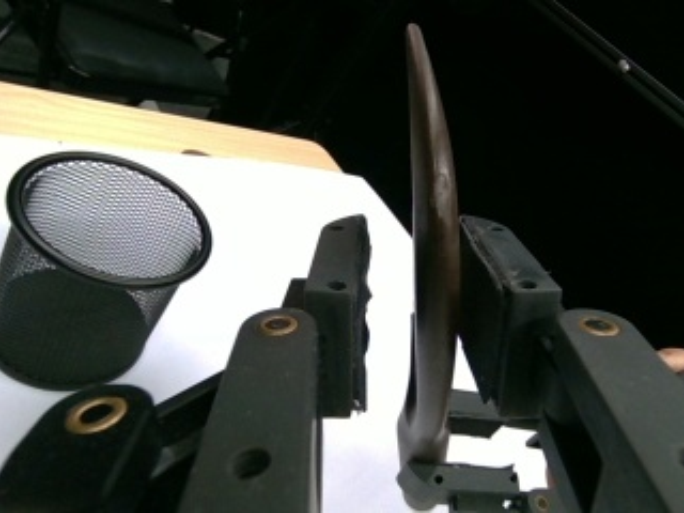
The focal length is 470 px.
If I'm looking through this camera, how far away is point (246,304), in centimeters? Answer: 38.1
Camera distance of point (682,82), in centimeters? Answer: 91.8
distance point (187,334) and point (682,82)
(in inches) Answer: 43.3
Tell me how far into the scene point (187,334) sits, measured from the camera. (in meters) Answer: 0.331
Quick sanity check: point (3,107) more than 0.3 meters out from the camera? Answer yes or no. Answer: Yes.
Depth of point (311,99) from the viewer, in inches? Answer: 59.4
